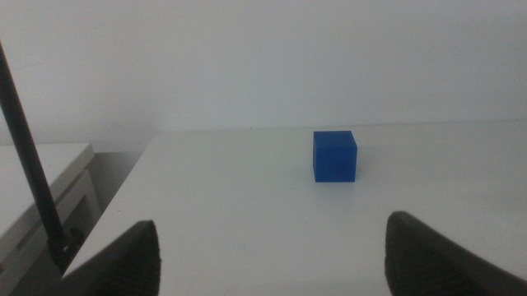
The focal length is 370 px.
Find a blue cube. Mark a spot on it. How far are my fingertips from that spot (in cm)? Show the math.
Where the fingertips would meet: pixel (279, 239), depth ≈ 11.9 cm
Blue cube: pixel (335, 155), depth ≈ 46.4 cm
Forward = object depth - fingertip depth = 46.4 - 11.9 = 34.5 cm
Right of the fingertips ≈ 8.1 cm
Down from the fingertips ≈ -2.1 cm
Total distance = √(forward² + right² + down²) = √(34.5² + 8.1² + (-2.1)²) = 35.5 cm
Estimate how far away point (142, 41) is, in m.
0.588
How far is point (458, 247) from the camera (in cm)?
9.1
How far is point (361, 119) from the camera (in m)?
0.634
